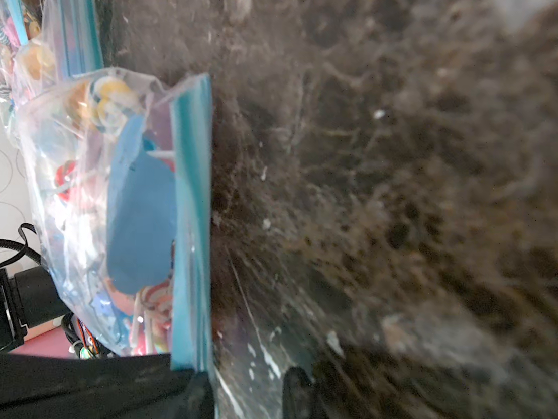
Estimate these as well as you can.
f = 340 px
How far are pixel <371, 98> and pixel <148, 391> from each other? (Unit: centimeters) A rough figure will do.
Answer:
9 centimeters.
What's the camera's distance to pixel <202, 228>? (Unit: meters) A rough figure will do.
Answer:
0.09 meters.
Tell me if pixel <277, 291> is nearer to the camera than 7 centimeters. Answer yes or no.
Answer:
No.
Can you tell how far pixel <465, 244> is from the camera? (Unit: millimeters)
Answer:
58 millimeters.
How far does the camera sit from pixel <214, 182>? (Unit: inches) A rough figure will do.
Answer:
4 inches.
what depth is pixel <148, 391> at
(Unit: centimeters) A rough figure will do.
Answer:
9 centimeters.
